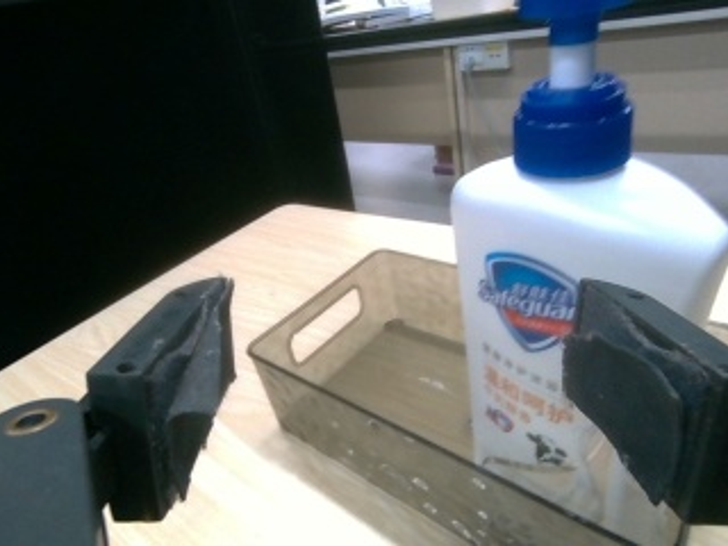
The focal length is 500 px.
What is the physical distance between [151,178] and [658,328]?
1.468 meters

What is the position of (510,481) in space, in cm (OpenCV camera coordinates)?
(7.2, 10.2, 24.3)

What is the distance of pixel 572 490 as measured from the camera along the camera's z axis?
0.691ft

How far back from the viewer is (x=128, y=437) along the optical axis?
6.8 centimetres

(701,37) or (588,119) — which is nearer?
(588,119)

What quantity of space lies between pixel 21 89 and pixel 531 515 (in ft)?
4.369

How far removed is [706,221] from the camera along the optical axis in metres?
0.145

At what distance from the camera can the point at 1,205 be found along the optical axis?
110.8cm

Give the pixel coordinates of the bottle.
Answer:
(585, 274)

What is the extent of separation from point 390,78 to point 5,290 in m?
1.397

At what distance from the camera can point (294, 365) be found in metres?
0.377

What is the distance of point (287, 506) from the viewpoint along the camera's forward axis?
1.041 ft

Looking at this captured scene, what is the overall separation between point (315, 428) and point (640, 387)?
0.910ft

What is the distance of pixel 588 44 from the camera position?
0.146 metres

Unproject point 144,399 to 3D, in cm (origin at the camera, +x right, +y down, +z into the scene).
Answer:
(-3.0, 1.7, 6.6)

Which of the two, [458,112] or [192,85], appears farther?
[458,112]

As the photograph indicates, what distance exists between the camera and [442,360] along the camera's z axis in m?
0.409

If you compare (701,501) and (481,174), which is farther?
(481,174)
